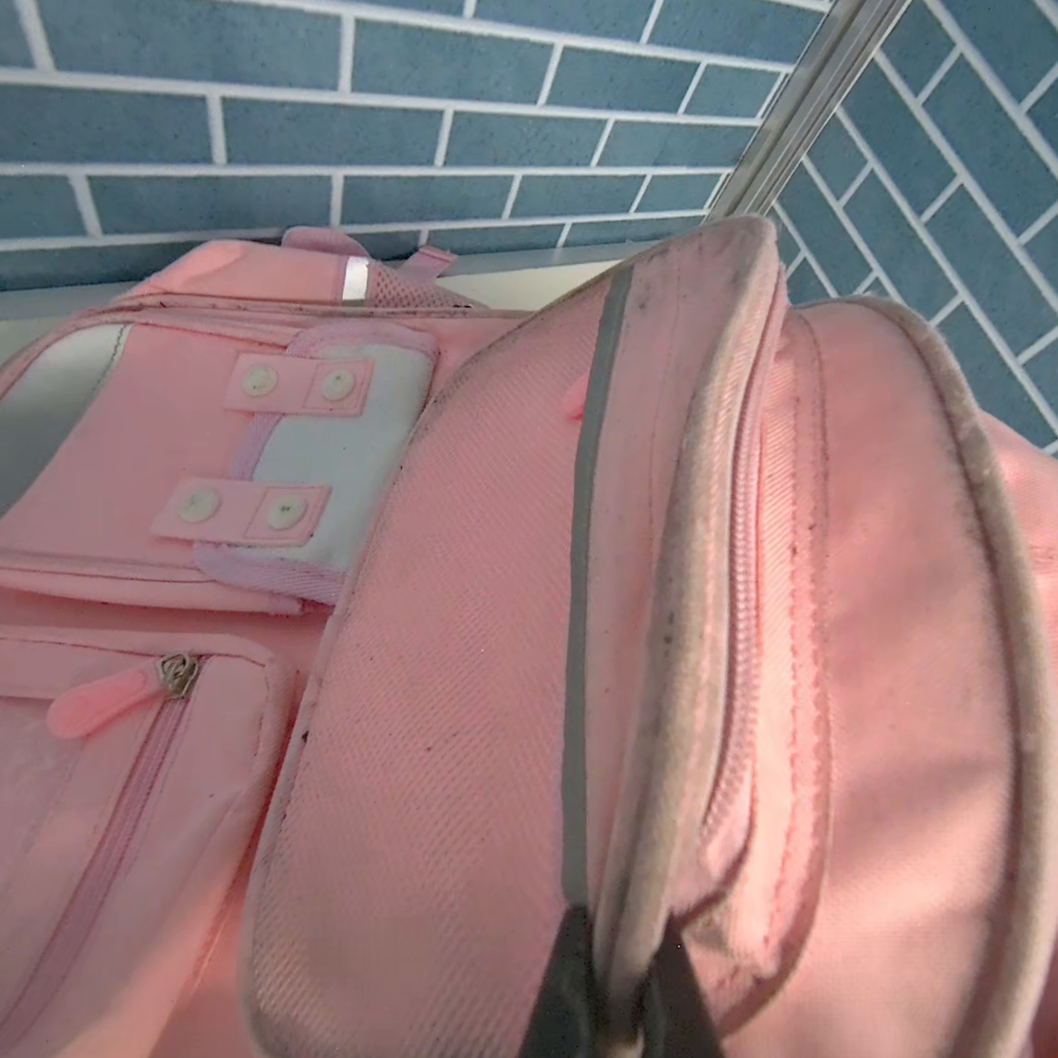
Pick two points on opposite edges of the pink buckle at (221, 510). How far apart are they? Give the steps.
Actual span ≈ 6.5 cm
Edges: (164, 507), (319, 517)
Span in pixels = √((319 - 164)² + (517 - 507)²) = 155 px
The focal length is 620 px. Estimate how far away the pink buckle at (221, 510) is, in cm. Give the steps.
Distance = focal length × actual span / span in pixels = 620 × 6.5 / 155 = 26.0 cm
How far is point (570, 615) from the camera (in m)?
0.126
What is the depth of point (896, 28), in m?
0.451
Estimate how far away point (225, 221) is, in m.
0.356
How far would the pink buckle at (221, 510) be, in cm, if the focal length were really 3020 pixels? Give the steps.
Distance = focal length × actual span / span in pixels = 3020 × 6.5 / 155 = 126.6 cm
